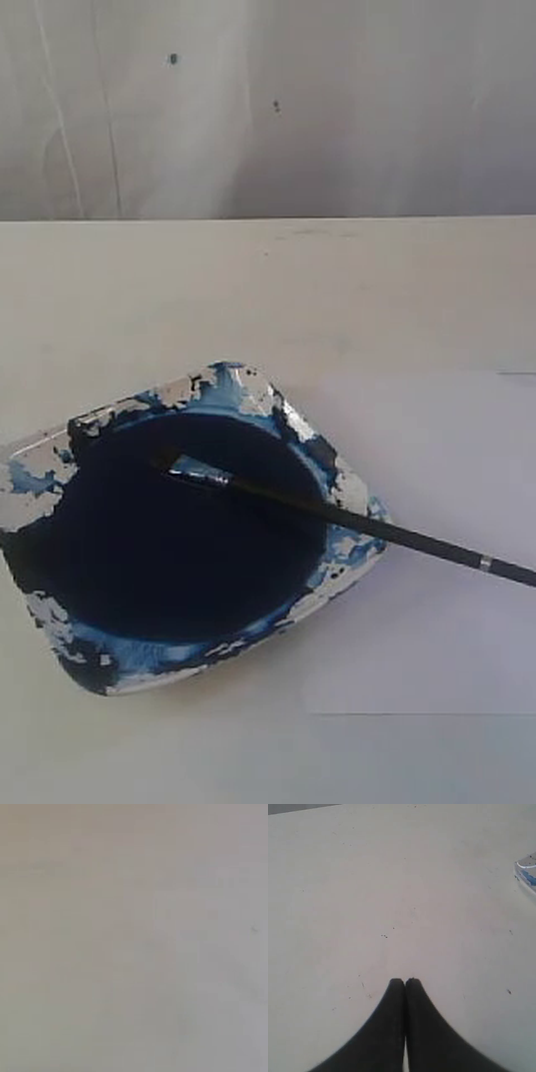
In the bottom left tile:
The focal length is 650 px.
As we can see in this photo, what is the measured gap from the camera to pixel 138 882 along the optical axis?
49.2cm

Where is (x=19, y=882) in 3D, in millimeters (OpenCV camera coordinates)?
(-87, -43, 486)

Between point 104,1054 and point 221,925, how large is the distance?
0.14 m

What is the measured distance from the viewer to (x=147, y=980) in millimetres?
397

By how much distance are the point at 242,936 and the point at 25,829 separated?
0.728 ft

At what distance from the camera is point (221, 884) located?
49.3 cm

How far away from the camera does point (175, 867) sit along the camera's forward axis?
0.51 meters

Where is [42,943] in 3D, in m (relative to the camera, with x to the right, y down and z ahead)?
(-0.060, 0.004, 0.423)

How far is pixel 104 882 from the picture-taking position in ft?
1.61

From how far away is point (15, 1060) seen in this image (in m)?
0.34

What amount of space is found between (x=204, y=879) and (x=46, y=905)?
0.394 feet

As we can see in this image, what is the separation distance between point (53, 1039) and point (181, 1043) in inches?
2.72

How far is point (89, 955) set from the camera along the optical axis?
0.41 metres

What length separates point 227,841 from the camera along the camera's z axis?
549 millimetres

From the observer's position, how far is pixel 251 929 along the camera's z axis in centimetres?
44.7

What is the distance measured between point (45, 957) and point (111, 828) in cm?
19.0

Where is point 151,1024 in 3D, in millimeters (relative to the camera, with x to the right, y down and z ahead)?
(10, 48, 366)
